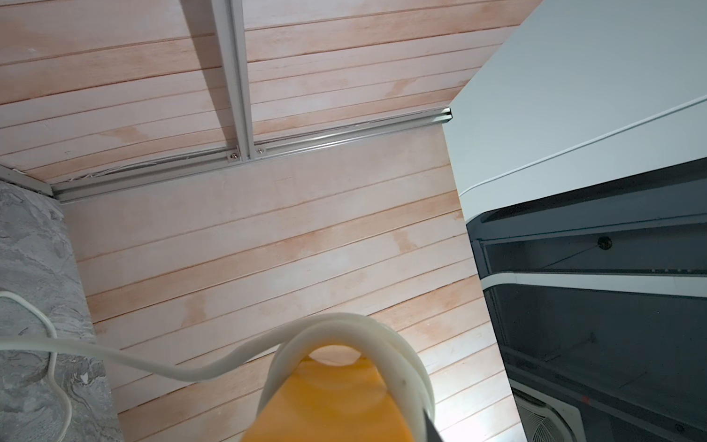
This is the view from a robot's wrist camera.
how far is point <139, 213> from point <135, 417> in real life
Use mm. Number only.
400
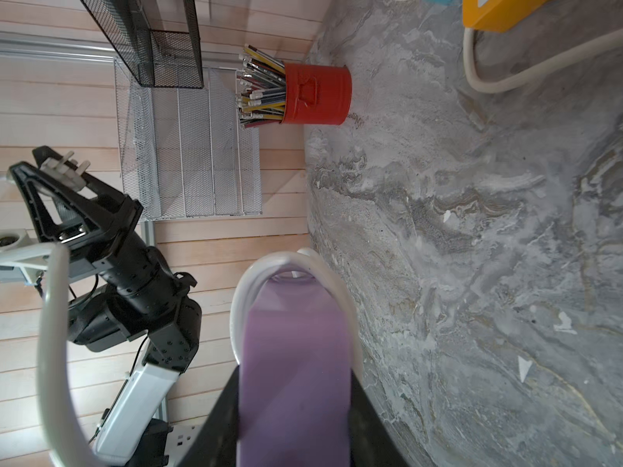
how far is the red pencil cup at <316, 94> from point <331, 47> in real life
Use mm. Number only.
155
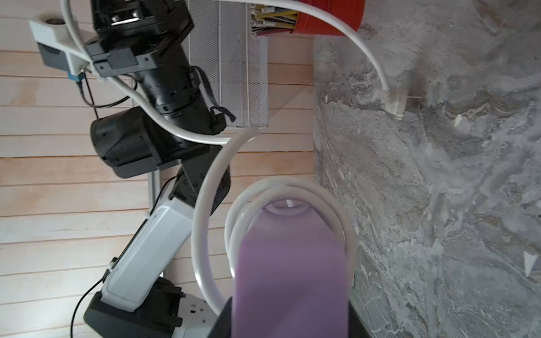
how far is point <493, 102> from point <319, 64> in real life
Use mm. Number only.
481
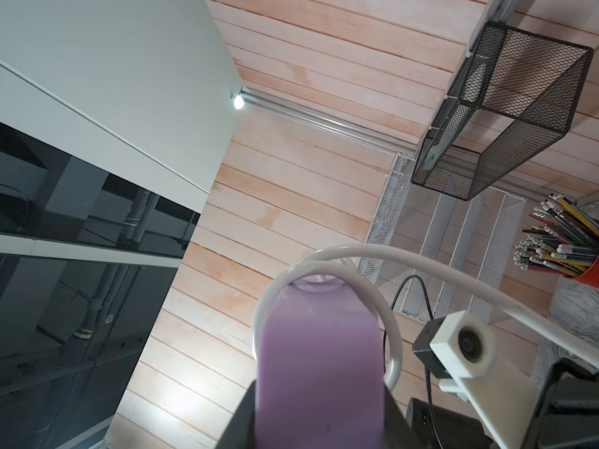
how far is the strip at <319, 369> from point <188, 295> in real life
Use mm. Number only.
900
